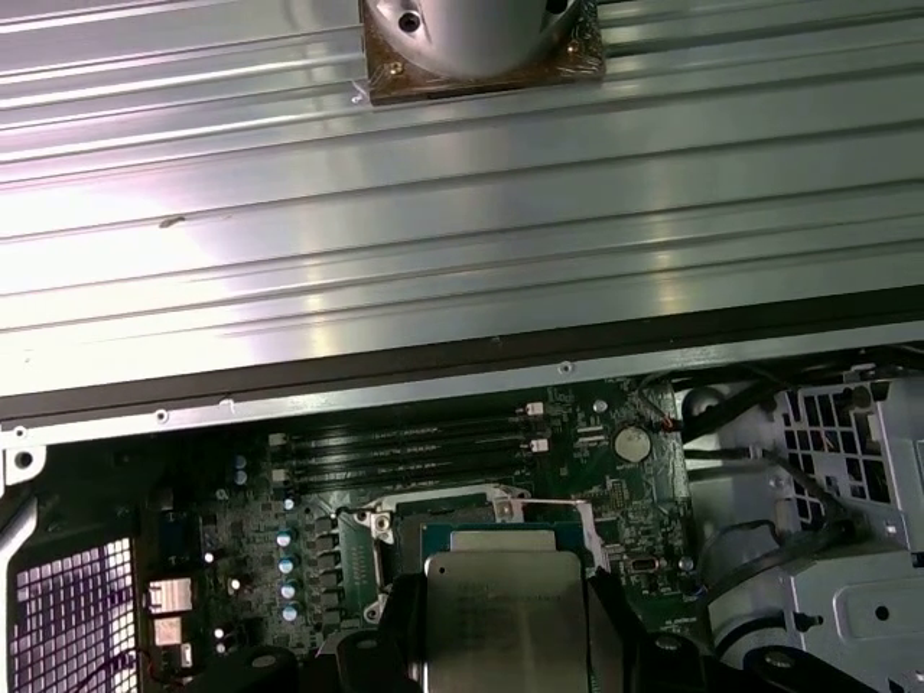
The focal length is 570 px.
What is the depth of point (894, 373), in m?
0.259
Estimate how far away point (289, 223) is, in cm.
38.6
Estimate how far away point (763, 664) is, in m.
0.103
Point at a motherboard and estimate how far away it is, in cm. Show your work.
Location: (332, 504)
Edge pixels: (186, 531), (690, 505)
Size in the image = sqrt((690 - 186)**2 + (531 - 505)**2) = 505 px
Real size ~ 29.4 cm
Depth = focal length * real size / size in the image = 570 * 29.4 / 505 = 33.2 cm
